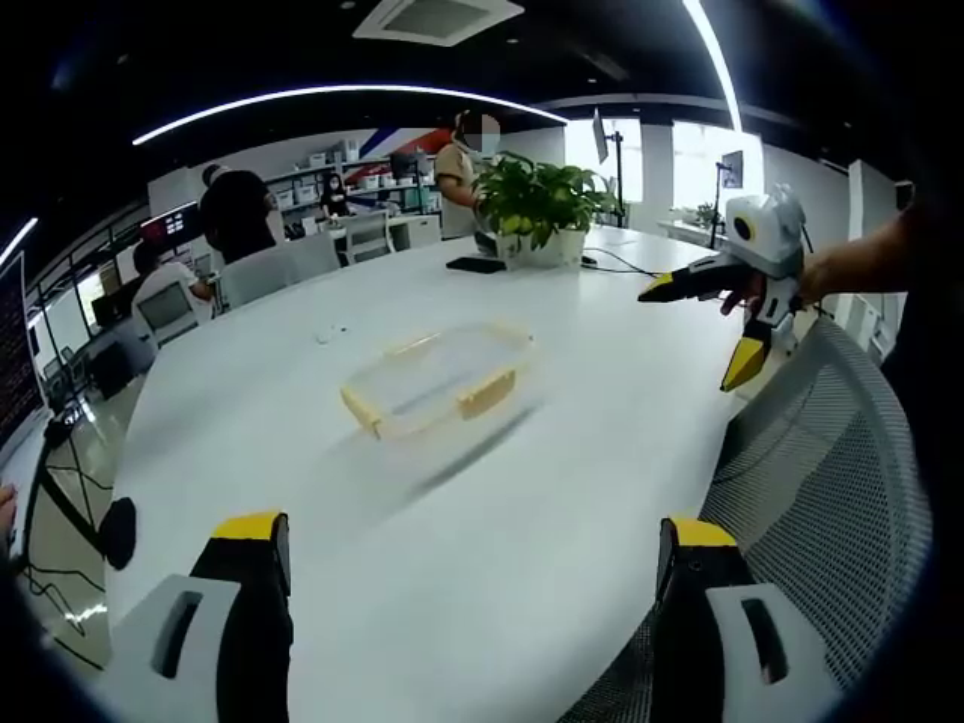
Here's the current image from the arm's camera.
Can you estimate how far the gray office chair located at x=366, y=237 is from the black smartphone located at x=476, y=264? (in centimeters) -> 260.9
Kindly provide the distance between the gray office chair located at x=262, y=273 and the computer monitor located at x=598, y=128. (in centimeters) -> 215.7
